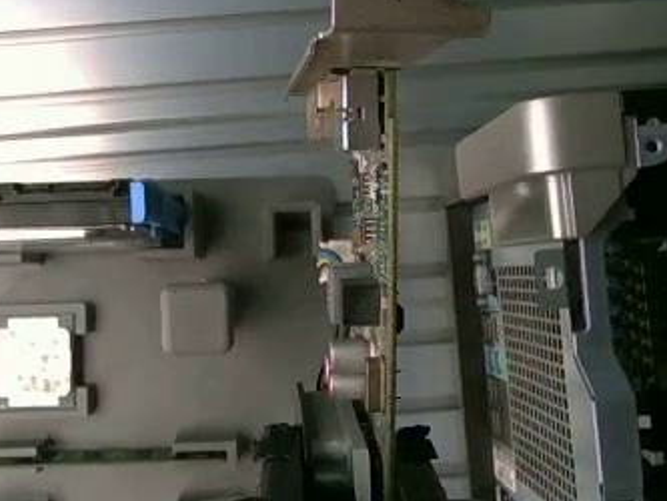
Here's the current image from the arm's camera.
point (501, 329) vs point (563, 437) nearer: point (563, 437)
depth of point (21, 5): 46.5 cm
point (537, 395) distance from viewpoint: 37.5 cm
point (87, 9) distance from lens: 46.7 cm
viewer distance to point (539, 49): 48.6 cm
measured depth of point (229, 127): 47.2 cm
